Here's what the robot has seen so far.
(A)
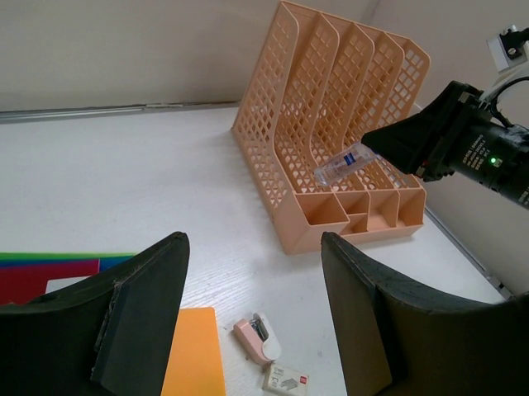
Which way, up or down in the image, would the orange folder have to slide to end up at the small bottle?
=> up
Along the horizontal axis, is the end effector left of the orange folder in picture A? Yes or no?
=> No.
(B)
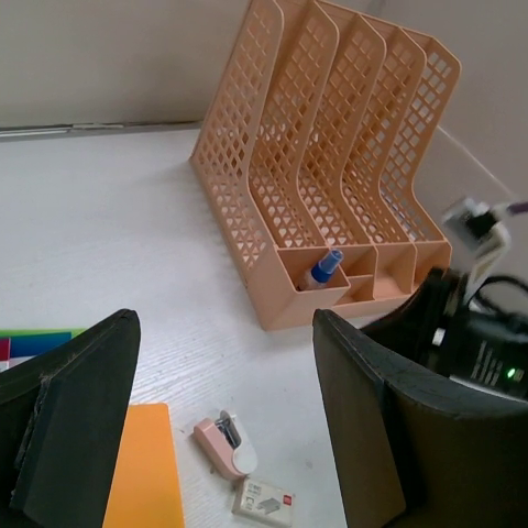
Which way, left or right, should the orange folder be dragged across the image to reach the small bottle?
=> right
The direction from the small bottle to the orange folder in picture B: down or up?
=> down
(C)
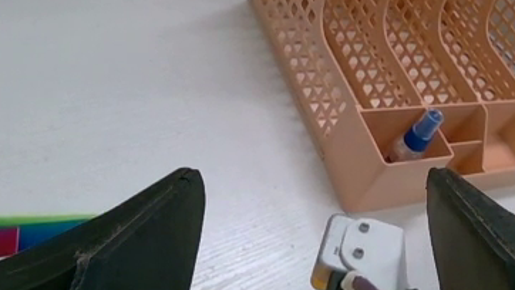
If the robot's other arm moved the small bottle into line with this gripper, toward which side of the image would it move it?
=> left
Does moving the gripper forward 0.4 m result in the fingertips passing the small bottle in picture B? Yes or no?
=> Yes.
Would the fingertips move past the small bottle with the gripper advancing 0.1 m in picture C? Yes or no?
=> No.
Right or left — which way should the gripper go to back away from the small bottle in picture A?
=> left
